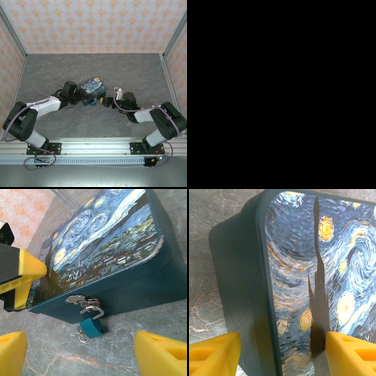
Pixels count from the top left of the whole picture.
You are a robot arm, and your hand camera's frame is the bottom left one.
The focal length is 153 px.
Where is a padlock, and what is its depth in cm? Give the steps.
Position in the image: (91, 328)
Edges: (86, 319), (99, 336)
Apparent size = sqrt((99 - 86)**2 + (336 - 319)**2) = 21 px
Physical size ~ 2.4 cm
Depth = focal length * physical size / apparent size = 153 * 2.4 / 21 = 17.5 cm
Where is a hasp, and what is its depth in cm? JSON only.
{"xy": [80, 299], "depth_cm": 14.5}
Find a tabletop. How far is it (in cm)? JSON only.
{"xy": [172, 318], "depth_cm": 13.6}
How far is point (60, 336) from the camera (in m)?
0.24
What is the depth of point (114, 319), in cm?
18.0
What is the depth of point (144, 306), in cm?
15.4
